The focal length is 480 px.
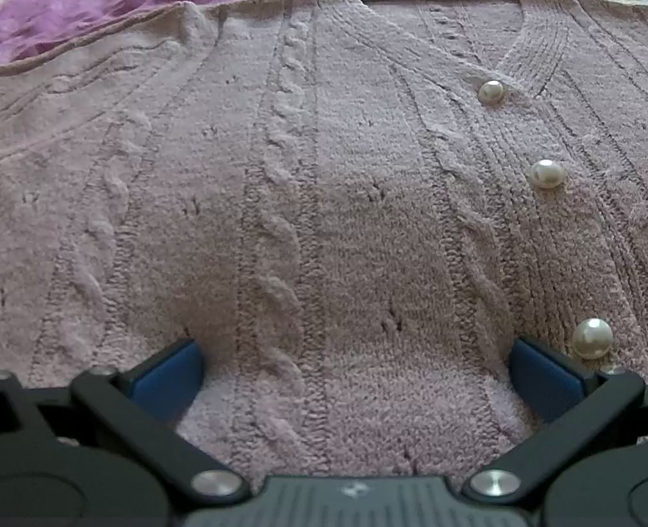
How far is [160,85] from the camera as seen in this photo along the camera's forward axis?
0.24 meters

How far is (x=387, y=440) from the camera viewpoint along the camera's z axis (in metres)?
0.12

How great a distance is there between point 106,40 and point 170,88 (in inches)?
3.83

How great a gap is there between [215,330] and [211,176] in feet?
0.23

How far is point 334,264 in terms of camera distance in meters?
0.16

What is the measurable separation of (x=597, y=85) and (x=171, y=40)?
0.873 feet

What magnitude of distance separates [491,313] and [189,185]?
0.12 meters

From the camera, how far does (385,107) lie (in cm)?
21.5

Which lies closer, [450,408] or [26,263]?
[450,408]

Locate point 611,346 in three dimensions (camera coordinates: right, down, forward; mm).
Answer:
(90, 28, 130)

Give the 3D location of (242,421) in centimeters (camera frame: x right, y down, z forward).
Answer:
(-2.3, 4.4, 12.7)

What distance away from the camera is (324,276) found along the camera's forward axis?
15.6 centimetres

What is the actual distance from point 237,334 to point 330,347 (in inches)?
1.15

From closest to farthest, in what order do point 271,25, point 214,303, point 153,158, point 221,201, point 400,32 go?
point 214,303, point 221,201, point 153,158, point 400,32, point 271,25

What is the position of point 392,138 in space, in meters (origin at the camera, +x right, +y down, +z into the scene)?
(0.029, -0.053, 0.196)

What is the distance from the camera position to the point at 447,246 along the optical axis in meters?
0.16

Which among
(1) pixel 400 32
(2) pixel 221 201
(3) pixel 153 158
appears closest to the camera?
(2) pixel 221 201

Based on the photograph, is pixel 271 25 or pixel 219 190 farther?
pixel 271 25

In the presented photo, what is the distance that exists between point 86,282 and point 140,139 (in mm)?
84

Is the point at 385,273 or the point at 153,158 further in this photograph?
the point at 153,158

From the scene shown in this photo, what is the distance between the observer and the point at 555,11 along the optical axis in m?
0.28

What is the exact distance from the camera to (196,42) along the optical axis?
278 mm

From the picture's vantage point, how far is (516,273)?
15.2cm
